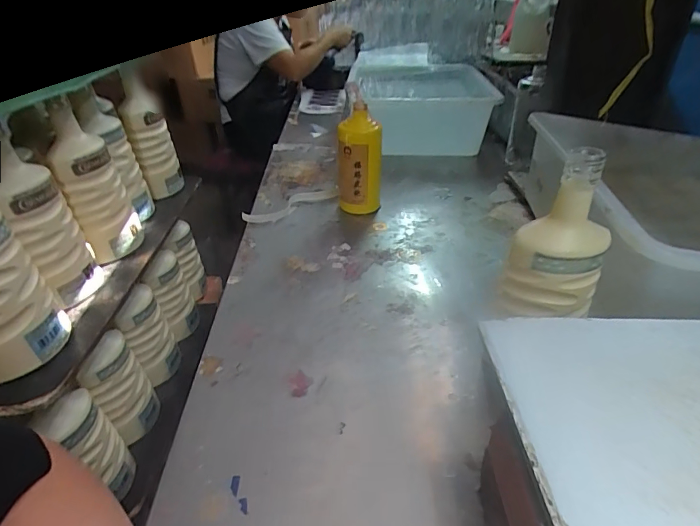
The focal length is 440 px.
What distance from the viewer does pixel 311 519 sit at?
1.239ft

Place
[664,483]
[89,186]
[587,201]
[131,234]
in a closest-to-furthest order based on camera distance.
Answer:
[664,483] → [587,201] → [89,186] → [131,234]

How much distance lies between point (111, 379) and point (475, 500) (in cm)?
52.3

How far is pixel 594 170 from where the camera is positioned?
393 mm

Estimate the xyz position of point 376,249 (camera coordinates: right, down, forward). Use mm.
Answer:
(45, -23, 737)

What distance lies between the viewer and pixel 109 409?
64.8 centimetres

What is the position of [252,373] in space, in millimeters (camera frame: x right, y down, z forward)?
(-115, 130, 510)

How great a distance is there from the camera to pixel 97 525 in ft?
0.877

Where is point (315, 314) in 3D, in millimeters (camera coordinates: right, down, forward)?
(-46, 69, 588)

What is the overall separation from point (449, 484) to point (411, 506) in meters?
0.043

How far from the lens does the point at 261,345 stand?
1.778 feet

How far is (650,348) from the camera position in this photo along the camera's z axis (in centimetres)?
37.8

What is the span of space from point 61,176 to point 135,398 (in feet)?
1.149

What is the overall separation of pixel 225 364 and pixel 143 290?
0.318 meters

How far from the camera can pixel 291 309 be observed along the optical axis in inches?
23.56

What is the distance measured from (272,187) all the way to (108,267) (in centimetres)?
33.0

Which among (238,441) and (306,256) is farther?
(306,256)

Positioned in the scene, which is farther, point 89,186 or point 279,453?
point 89,186

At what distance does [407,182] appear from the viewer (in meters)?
0.941

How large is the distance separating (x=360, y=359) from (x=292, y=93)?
851 mm

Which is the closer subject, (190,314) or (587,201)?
(587,201)

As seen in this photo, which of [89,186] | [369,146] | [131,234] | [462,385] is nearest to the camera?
[462,385]

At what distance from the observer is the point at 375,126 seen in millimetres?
704
